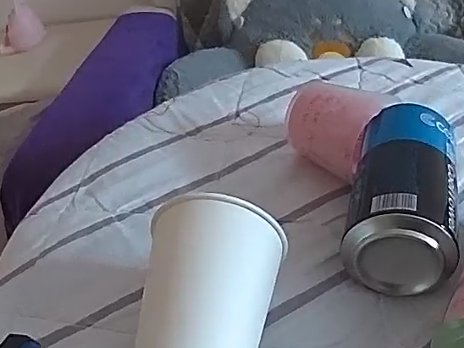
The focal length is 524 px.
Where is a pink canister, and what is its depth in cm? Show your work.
Location: (327, 135)
Edges: (311, 163), (344, 87)
Span in pixels = √((344 - 311)² + (163 - 87)²) = 83 px
Real span ≈ 5.8 cm
Depth = focal length · real span / span in pixels = 524 · 5.8 / 83 = 36.6 cm
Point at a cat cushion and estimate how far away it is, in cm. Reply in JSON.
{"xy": [331, 13], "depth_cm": 91.4}
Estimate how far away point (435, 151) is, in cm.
29.4
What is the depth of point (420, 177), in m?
0.274
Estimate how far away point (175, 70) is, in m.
0.901
